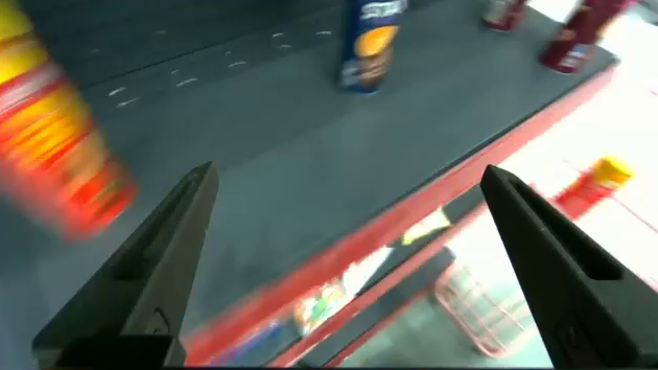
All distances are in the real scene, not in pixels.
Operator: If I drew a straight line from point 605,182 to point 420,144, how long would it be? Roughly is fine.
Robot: 44 centimeters
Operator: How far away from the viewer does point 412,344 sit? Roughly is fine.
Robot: 116 centimeters
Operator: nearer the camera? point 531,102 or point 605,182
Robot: point 531,102
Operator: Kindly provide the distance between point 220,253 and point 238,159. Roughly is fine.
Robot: 12 centimeters
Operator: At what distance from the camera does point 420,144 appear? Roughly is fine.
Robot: 43 centimeters
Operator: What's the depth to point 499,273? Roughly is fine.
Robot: 129 centimeters
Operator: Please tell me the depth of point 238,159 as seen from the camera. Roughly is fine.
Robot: 40 centimeters
